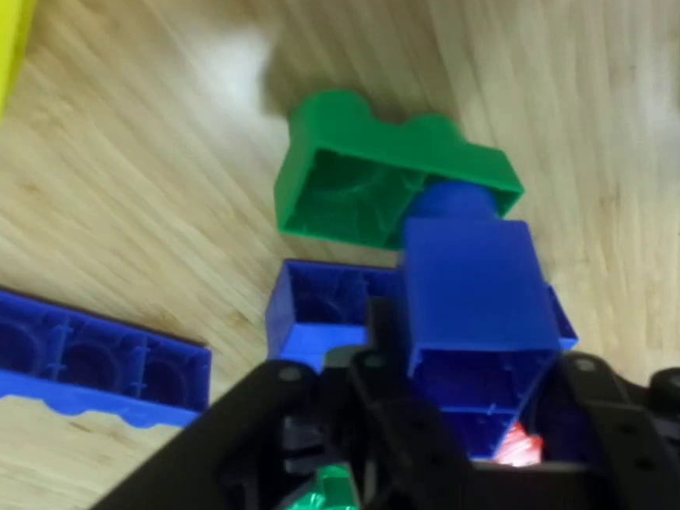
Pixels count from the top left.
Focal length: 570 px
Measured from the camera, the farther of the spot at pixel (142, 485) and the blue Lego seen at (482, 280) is the blue Lego seen at (482, 280).
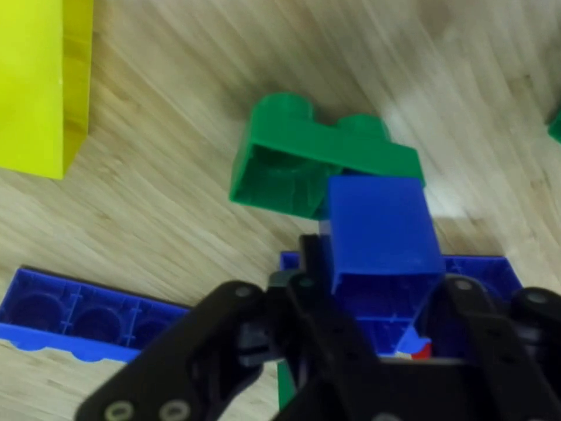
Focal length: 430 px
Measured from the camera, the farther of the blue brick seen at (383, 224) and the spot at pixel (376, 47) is the spot at pixel (376, 47).
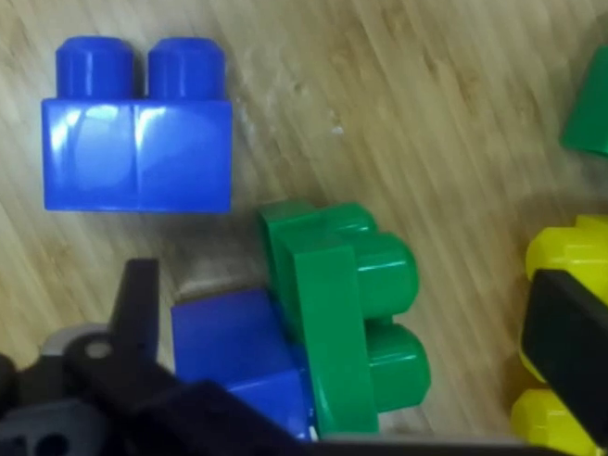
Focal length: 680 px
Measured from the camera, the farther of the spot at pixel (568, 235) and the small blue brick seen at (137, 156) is the spot at pixel (568, 235).
